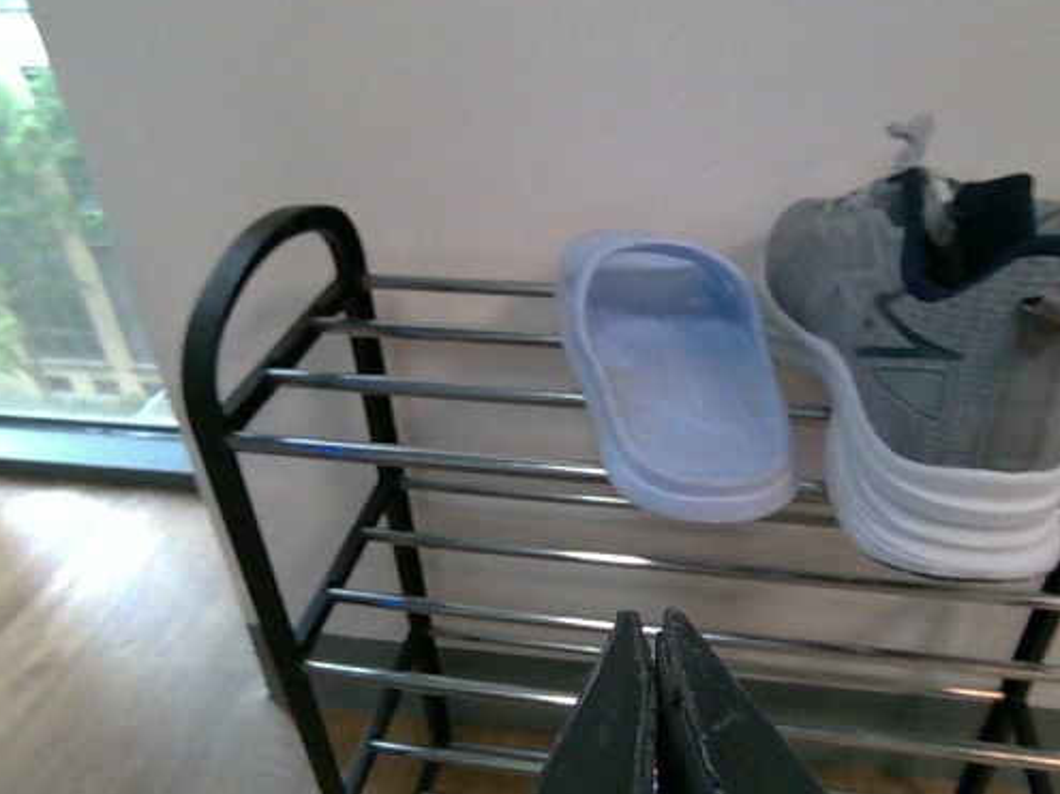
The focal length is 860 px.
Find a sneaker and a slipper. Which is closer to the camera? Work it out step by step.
Sneaker: at (936, 315), depth ≈ 27.4 cm
Slipper: at (664, 347), depth ≈ 41.7 cm
Compare the depths: 27.4 < 41.7
Closer: sneaker
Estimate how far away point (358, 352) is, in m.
0.544
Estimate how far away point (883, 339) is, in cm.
30.2
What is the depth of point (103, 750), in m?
0.913
